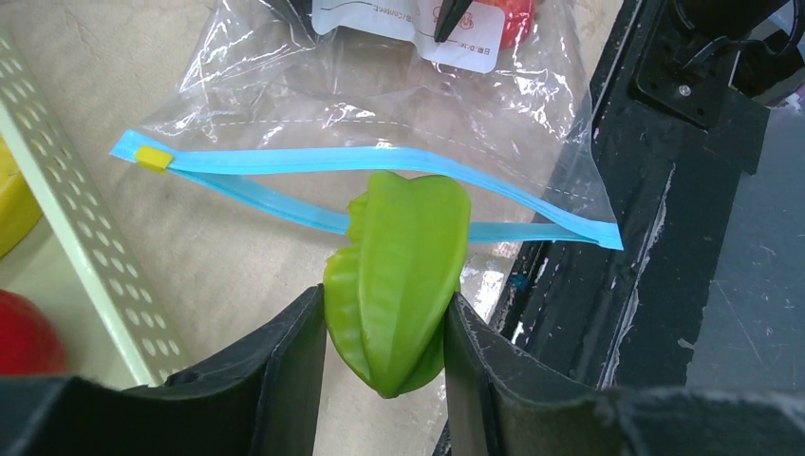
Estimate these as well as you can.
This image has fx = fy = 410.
If the green ridged plastic starfruit and the wrinkled red fruit at x=31, y=349 swapped places, would the green ridged plastic starfruit end up farther right in the picture?
=> no
Loading items starting from the right side of the image, is the green ridged plastic starfruit loaded after or before the wrinkled red fruit at x=31, y=349?
=> before
